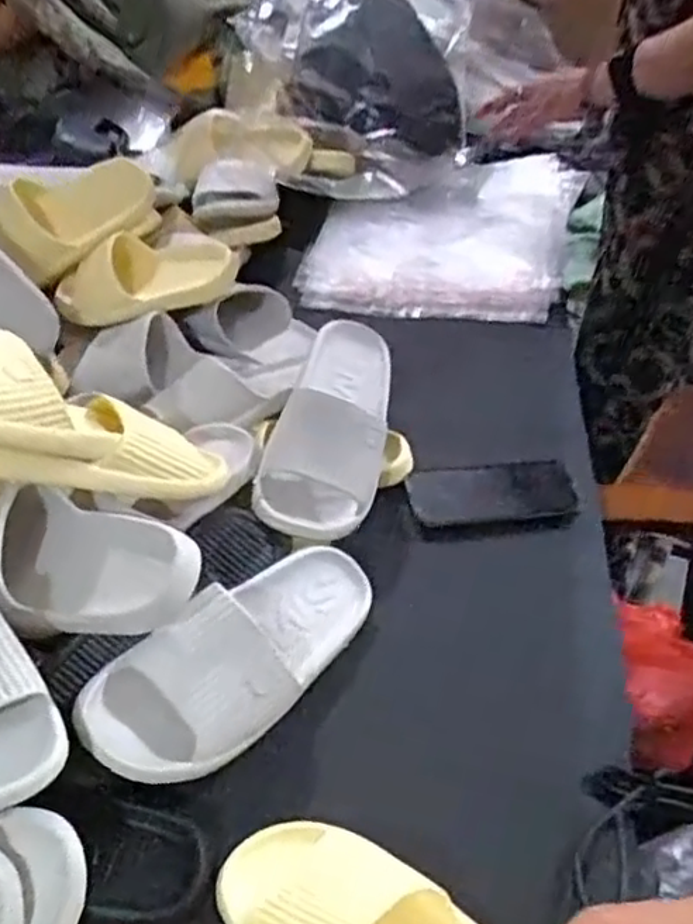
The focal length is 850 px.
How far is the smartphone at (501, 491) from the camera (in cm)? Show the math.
Edges: (408, 502), (574, 488)
Actual size across the view: about 16.7 cm
Size in the image = sqrt((574 - 408)^2 + (502 - 488)^2) = 167 px
Depth = focal length * actual size / size in the image = 850 * 16.7 / 167 = 85.0 cm
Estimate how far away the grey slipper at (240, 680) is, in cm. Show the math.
Edges: (101, 764), (360, 566)
Actual size across the view: about 25.8 cm
Size in the image = sqrt((360 - 101)^2 + (764 - 566)^2) = 326 px
Depth = focal length * actual size / size in the image = 850 * 25.8 / 326 = 67.3 cm
